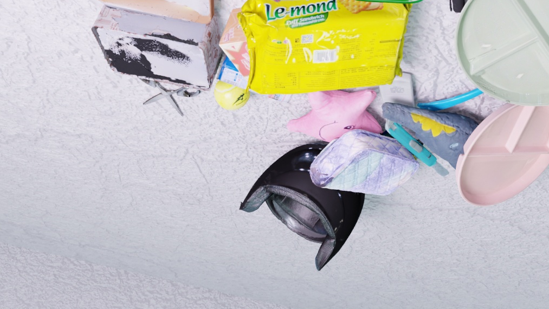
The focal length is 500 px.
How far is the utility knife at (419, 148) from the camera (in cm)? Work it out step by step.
Opposite edges: (385, 121), (447, 174)
True size parallel to the image plane ≈ 15.9 cm
Apparent size = √((447 − 385)² + (174 − 121)²) = 82 px
Distance = focal length × true size ÷ apparent size = 500 × 15.9 ÷ 82 = 97.0 cm
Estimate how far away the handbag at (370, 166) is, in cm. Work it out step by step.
Opposite edges: (317, 155), (417, 170)
True size parallel to the image plane ≈ 19.5 cm
Apparent size = √((417 − 317)² + (170 − 155)²) = 101 px
Distance = focal length × true size ÷ apparent size = 500 × 19.5 ÷ 101 = 96.5 cm
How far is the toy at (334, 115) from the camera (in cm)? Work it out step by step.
Opposite edges: (287, 128), (371, 114)
True size parallel to the image plane ≈ 16.0 cm
Apparent size = √((371 − 287)² + (128 − 114)²) = 85 px
Distance = focal length × true size ÷ apparent size = 500 × 16.0 ÷ 85 = 94.1 cm
